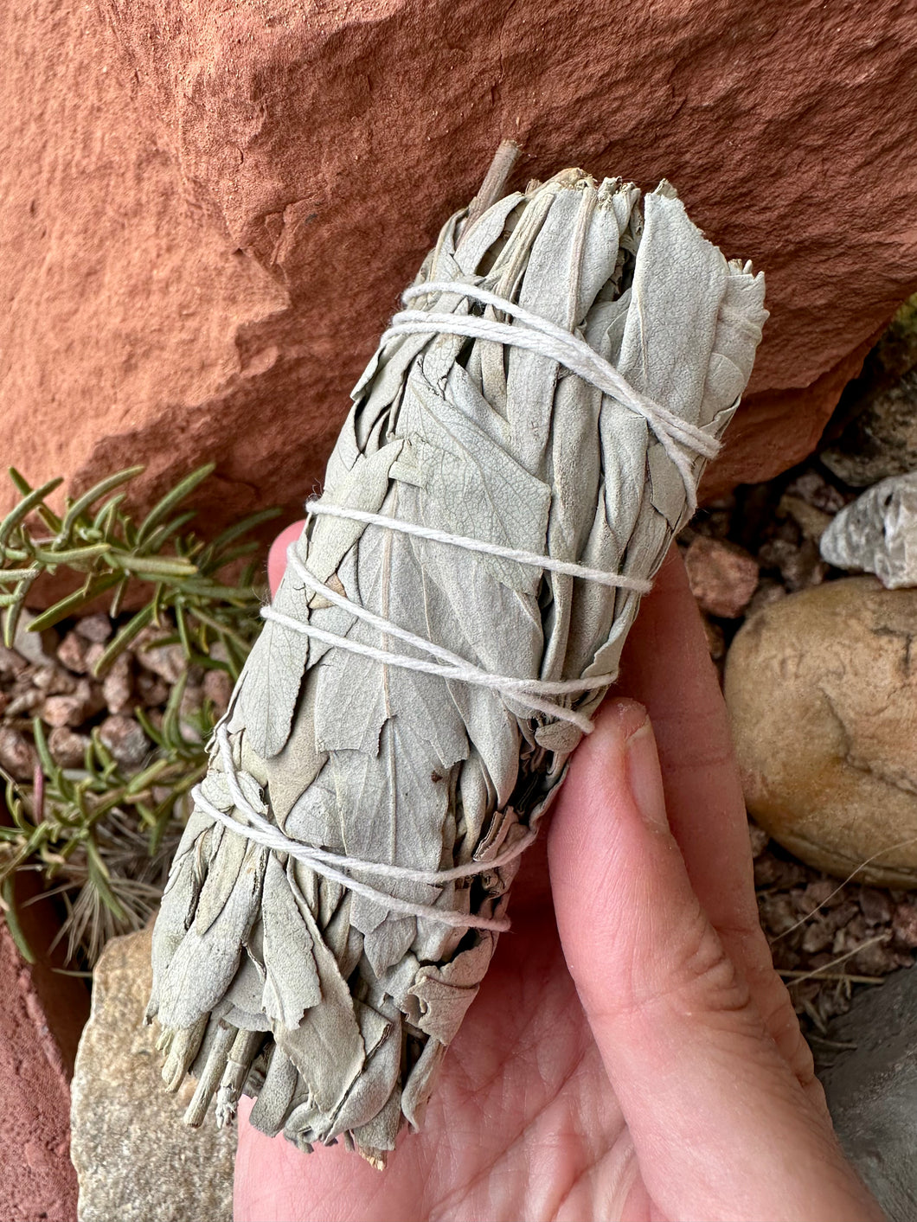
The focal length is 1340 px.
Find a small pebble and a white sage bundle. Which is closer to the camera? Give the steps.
Small pebble: pixel (721, 576), depth ≈ 22.6 cm
White sage bundle: pixel (441, 647), depth ≈ 14.6 cm
Comparison: 14.6 < 22.6
Closer: white sage bundle
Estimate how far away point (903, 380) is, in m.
0.216
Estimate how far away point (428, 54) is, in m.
0.156
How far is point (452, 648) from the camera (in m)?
0.148
